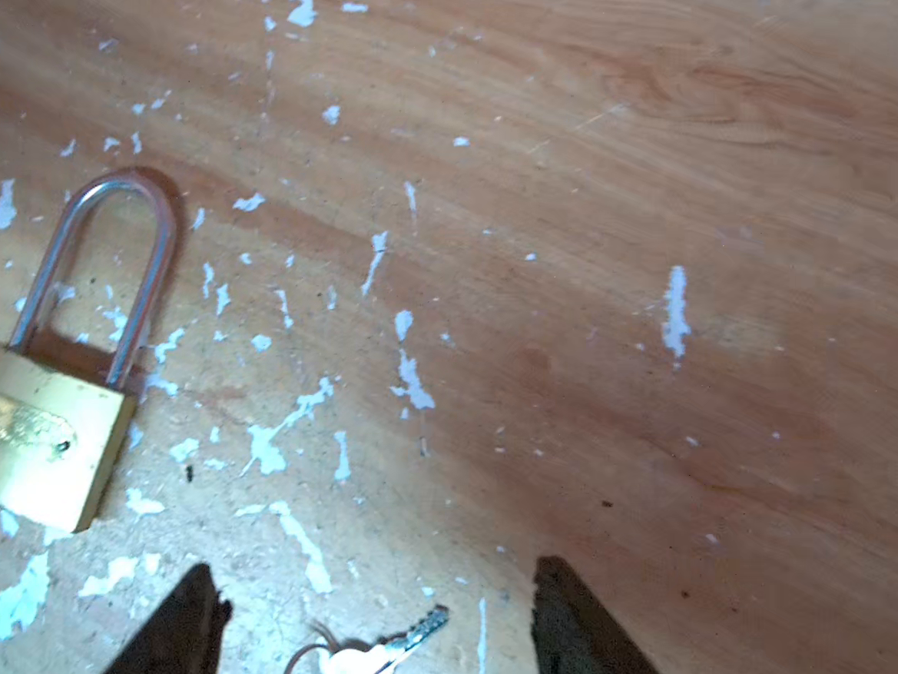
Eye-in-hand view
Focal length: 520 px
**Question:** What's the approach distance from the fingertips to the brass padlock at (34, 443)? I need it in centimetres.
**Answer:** 7.3

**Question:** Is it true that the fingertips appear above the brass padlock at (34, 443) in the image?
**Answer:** no

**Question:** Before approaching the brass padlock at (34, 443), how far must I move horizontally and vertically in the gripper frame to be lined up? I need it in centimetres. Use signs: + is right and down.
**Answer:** (-11.3, 3.3)

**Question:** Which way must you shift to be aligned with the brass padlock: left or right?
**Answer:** left

